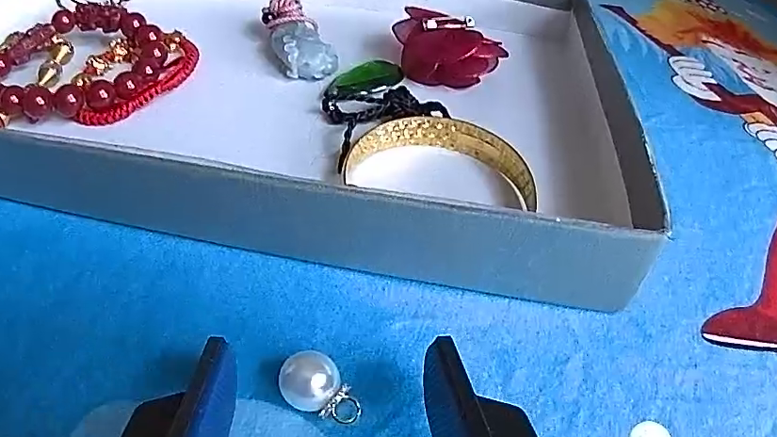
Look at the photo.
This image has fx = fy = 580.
Edge to edge, the red flower brooch at 448,52 spans 3.9 cm.
